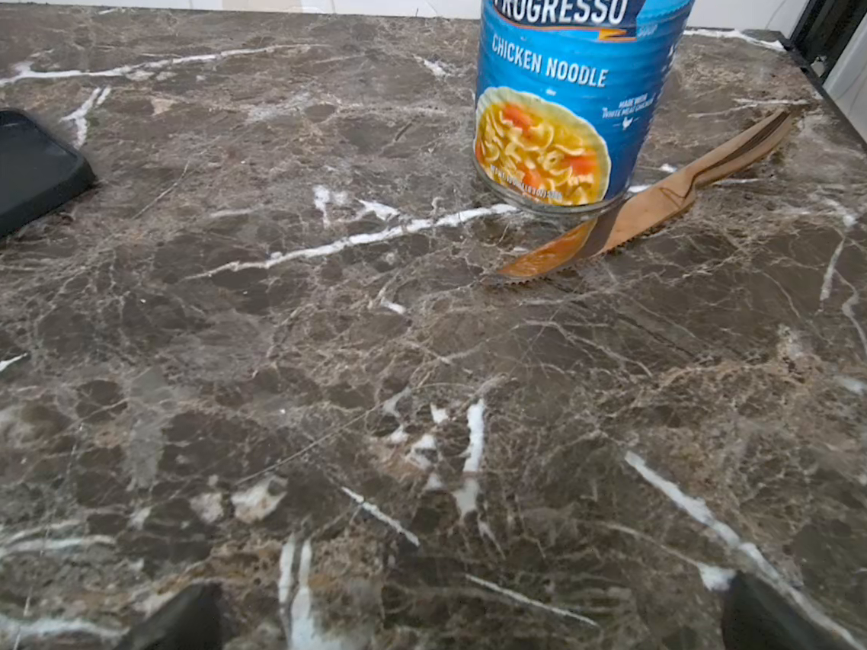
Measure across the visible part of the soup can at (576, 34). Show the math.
True span ≈ 7.4 cm
Endpoints: (481, 30), (678, 40)
Apparent span = √((678 − 481)² + (40 − 30)²) = 197 px
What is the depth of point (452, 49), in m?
0.327
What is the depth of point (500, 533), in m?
0.160
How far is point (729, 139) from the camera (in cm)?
26.7
